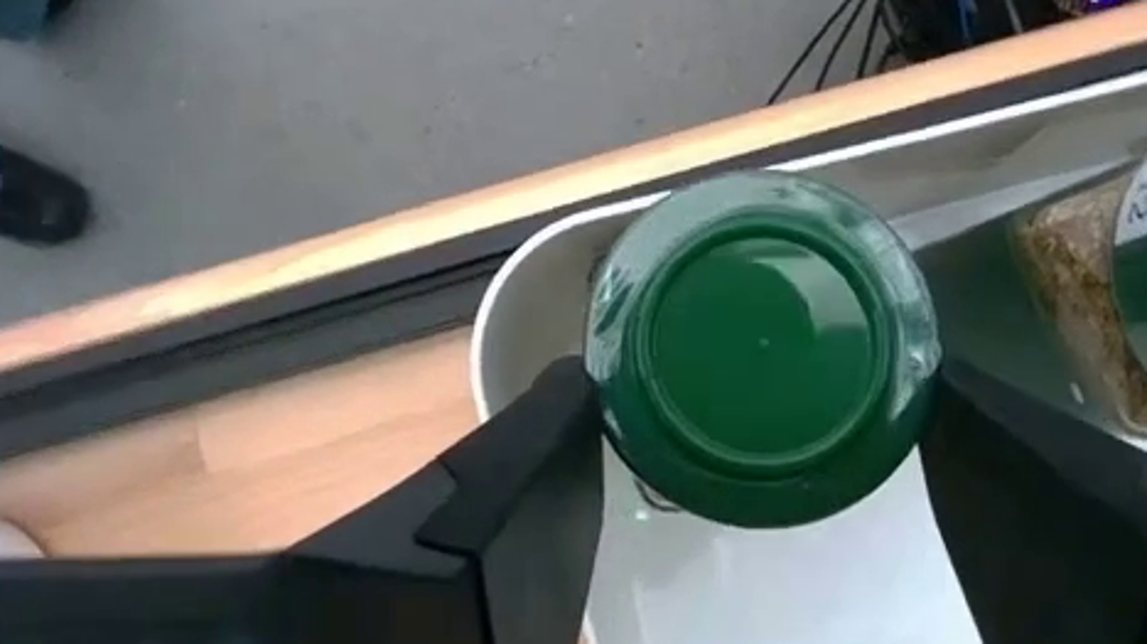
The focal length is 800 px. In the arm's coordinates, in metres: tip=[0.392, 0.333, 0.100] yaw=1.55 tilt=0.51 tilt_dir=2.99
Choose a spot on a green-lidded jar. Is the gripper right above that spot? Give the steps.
Green-lidded jar: at (760, 352)
Going straight down, the gripper lands at: (750, 399)
Offset right in the picture ≈ -0.001 m
Offset up in the picture ≈ 0.005 m
Picture right, in the arm's axes = (cos(yaw), sin(yaw)) = (cos(1.55), sin(1.55)) = (0.021, 1.000)
Picture up, in the arm's axes = (-sin(yaw), cos(yaw)) = (-1.000, 0.021)
Move = offset right × picture right + offset up × picture up = -0.001 × (0.021, 1.000) + 0.005 × (-1.000, 0.021) = (-0.005, -0.001) m
Target = tip + move = (0.392, 0.333) + (-0.005, -0.001) = (0.387, 0.332) m
Length of the move = √((-0.005)² + (-0.001)²) = 0.005 m
Lined up (within 0.02 m)? 0.005 < 0.02, so yes
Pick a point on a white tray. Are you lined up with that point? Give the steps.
White tray: at (814, 608)
Going straight down, the gripper lands at: (750, 399)
Offset right in the picture ≈ 0.030 m
Offset up in the picture ≈ -0.053 m
Picture right, in the arm's axes = (cos(yaw), sin(yaw)) = (cos(1.55), sin(1.55)) = (0.021, 1.000)
Picture up, in the arm's axes = (-sin(yaw), cos(yaw)) = (-1.000, 0.021)
Move = offset right × picture right + offset up × picture up = 0.030 × (0.021, 1.000) + (-0.053) × (-1.000, 0.021) = (0.054, 0.029) m
Target = tip + move = (0.392, 0.333) + (0.054, 0.029) = (0.446, 0.362) m
Length of the move = √(0.054² + 0.029²) = 0.061 m
Lined up (within 0.02 m)? 0.061 ≥ 0.02, so no
